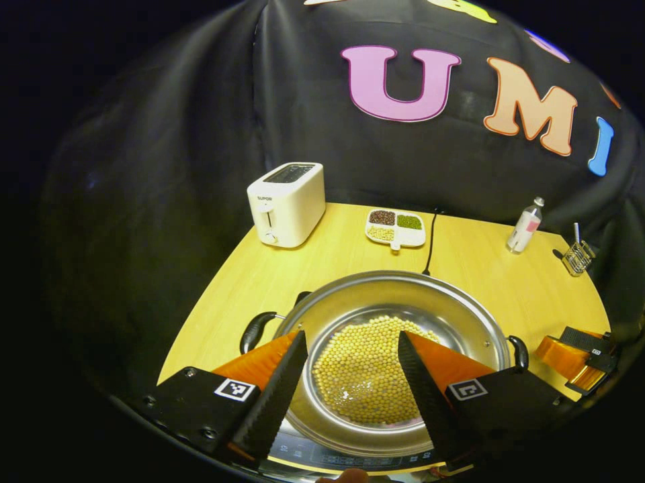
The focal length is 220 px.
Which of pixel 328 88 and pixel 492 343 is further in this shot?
pixel 328 88

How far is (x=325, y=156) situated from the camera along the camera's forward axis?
2.017 feet

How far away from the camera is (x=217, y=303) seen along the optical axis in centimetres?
33.9

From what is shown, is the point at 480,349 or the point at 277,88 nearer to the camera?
the point at 480,349

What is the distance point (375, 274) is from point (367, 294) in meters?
0.031

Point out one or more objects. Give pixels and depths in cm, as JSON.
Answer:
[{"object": "shiny round steel pot", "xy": [392, 308], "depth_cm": 25.2}]

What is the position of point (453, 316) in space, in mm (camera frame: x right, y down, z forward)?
(151, 101, 204)

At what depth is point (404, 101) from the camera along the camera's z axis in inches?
16.66

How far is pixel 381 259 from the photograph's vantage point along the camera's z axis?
0.406 metres

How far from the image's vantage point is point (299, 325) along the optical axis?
21.0cm

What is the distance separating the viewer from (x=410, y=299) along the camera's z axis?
0.237 m

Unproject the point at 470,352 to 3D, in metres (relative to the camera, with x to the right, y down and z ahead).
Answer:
(0.166, 0.147, 0.172)

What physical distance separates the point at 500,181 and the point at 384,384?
0.666 meters

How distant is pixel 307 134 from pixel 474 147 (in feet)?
1.615

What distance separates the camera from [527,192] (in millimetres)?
427

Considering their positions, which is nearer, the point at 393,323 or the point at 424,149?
the point at 393,323

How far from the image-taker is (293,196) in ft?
1.242

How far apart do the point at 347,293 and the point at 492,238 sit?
0.462 m
